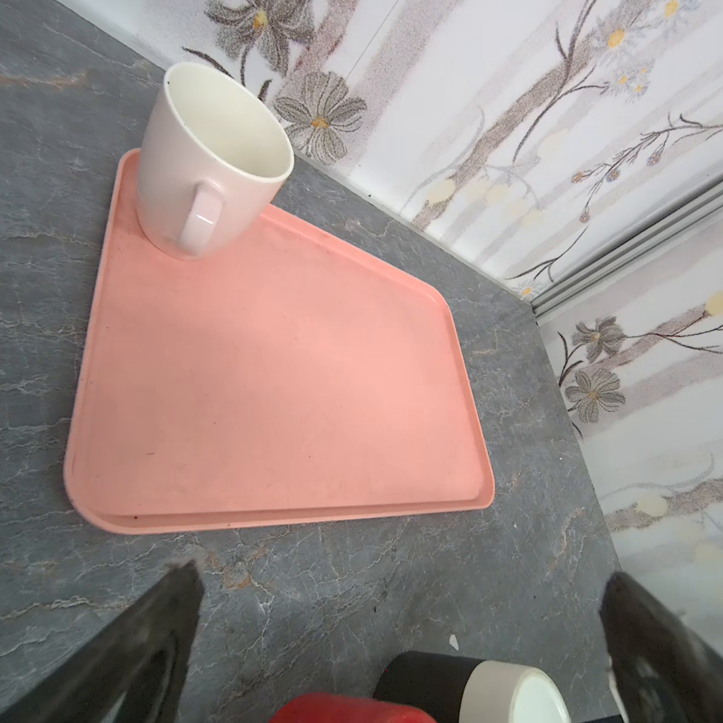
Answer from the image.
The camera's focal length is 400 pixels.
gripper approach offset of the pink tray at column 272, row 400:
20.0 cm
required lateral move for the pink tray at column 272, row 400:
left
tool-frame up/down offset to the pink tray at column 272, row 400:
down by 7.7 cm
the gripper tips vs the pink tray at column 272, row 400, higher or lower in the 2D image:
lower
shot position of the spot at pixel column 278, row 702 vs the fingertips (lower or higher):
lower
